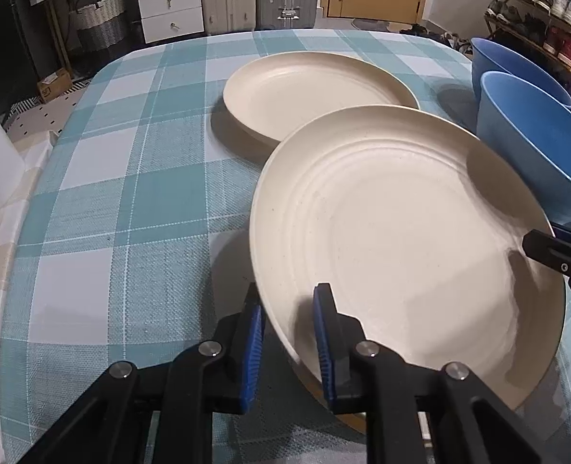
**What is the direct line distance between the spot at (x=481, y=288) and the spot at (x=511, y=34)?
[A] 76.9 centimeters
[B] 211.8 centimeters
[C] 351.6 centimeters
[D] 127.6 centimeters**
[B]

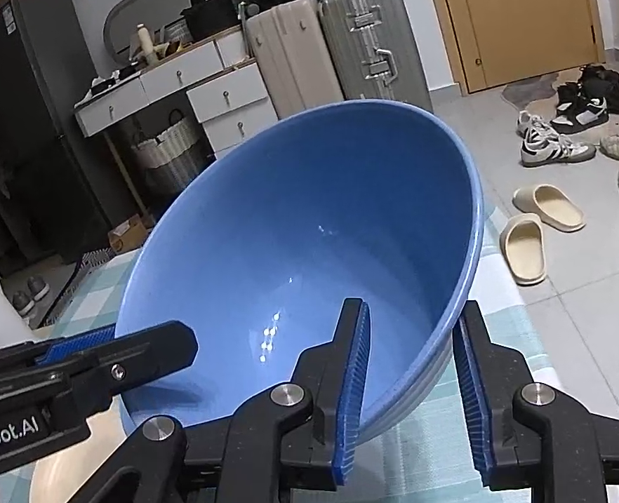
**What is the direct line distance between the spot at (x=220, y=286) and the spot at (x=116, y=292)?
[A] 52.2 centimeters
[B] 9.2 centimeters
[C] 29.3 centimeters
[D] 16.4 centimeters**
[A]

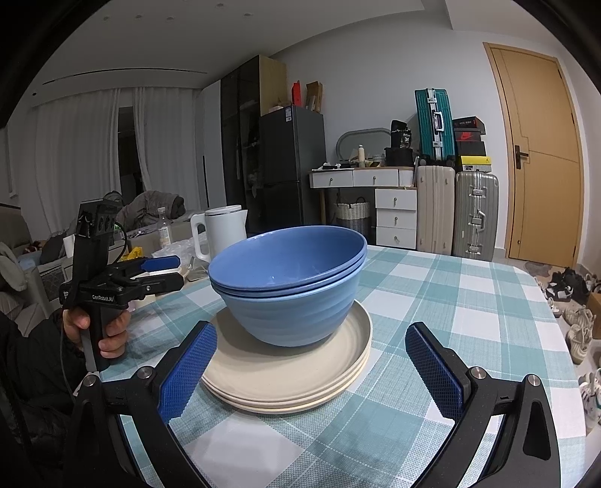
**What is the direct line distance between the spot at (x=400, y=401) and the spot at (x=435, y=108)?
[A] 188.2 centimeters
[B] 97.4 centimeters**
[A]

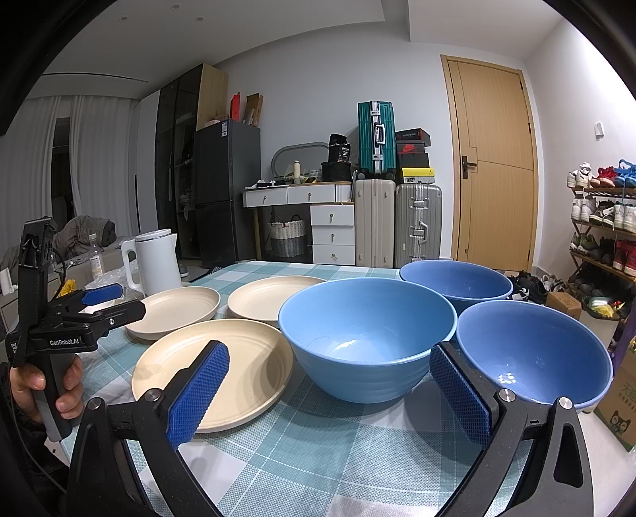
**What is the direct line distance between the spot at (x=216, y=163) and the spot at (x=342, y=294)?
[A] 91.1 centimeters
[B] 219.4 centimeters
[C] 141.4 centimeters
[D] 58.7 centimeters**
[B]

